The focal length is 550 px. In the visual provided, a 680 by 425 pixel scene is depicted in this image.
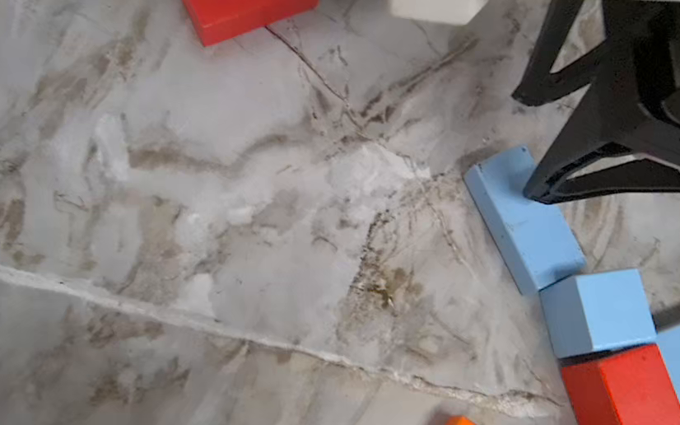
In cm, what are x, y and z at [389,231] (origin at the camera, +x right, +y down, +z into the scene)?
(2.3, 0.9, 25.3)

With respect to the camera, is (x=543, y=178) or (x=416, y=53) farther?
(x=416, y=53)

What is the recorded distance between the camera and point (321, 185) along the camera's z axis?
0.256 m

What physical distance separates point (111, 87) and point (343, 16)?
0.116 meters

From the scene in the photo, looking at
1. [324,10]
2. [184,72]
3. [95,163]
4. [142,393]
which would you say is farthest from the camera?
[324,10]

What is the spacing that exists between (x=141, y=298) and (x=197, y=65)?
10.5cm

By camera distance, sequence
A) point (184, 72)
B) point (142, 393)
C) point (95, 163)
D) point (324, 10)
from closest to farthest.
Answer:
point (142, 393) → point (95, 163) → point (184, 72) → point (324, 10)

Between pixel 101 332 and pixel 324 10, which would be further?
pixel 324 10

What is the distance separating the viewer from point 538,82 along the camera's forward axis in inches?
9.82

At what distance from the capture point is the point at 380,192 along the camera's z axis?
25.9 centimetres

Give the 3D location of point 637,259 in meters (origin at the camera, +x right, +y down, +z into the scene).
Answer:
(0.146, 0.022, 0.270)

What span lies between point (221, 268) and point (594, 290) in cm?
15.7

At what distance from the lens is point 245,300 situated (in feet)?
0.764

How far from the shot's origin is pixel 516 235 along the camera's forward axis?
0.811 feet

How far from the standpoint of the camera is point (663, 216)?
281mm

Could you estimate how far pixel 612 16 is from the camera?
0.176 meters

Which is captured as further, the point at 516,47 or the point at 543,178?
the point at 516,47

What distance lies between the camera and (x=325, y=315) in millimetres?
236

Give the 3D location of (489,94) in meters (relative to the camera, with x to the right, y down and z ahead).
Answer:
(0.076, -0.055, 0.286)

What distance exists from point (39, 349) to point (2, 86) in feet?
0.362

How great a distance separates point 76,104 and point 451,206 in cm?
17.5

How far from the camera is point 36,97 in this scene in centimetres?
24.7
